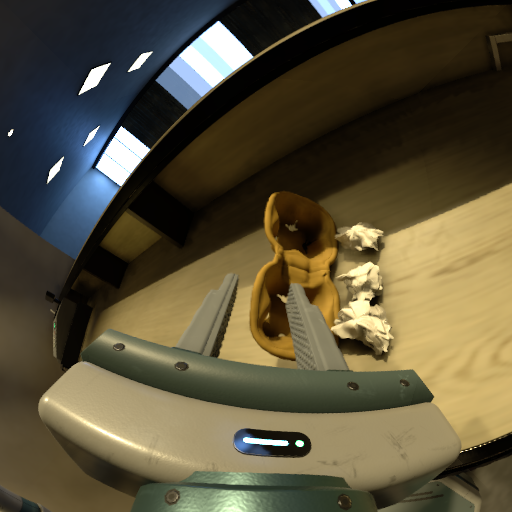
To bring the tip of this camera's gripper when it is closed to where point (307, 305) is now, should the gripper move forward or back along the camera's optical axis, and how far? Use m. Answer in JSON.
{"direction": "back", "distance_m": 0.050}

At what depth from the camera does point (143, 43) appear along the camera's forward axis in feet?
8.734

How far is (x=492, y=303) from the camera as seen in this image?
12.4cm

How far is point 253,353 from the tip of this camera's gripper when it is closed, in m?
0.121

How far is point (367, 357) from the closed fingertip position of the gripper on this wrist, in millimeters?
125

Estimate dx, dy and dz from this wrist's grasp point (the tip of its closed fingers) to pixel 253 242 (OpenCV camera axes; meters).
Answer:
(-0.011, -0.056, 0.194)

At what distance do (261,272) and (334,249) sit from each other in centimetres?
11.0

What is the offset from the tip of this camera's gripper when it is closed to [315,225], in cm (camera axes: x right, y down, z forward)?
(7.8, -7.5, 10.5)

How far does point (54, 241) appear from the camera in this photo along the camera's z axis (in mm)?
6256

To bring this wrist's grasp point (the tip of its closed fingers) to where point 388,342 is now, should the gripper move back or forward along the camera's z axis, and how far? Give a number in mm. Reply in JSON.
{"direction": "back", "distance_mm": 31}

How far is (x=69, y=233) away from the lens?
22.596 ft

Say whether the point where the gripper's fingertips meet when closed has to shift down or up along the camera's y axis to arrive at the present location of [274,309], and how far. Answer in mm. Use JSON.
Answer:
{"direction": "down", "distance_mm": 28}

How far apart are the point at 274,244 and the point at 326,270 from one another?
6.8cm

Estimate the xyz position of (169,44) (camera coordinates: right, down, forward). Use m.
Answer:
(-2.288, -5.594, 3.798)

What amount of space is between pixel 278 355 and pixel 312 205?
204 millimetres

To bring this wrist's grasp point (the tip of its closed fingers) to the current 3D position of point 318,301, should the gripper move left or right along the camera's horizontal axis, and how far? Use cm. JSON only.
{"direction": "right", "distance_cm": 6.6}

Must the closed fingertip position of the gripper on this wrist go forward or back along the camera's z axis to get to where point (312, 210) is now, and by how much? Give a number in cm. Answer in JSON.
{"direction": "forward", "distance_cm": 9.7}

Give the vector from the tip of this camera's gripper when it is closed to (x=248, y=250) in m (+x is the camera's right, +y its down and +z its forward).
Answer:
(-0.019, -0.042, 0.191)

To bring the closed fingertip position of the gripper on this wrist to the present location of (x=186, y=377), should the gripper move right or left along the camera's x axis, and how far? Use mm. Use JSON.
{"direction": "left", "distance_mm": 28}

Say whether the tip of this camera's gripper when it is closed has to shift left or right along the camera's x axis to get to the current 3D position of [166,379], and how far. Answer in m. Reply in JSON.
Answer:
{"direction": "left", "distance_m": 0.033}
